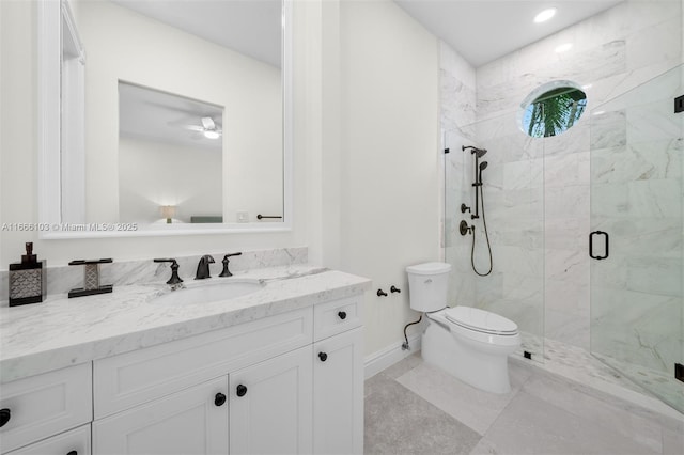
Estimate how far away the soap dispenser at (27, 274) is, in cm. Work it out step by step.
Edge pixels: (27, 242), (27, 304)
True size ~ 20.8 cm
Size in the image = 304 - 242 = 62 px
Focal length ~ 260 px
Depth = focal length * true size / size in the image = 260 * 20.8 / 62 = 87.2 cm
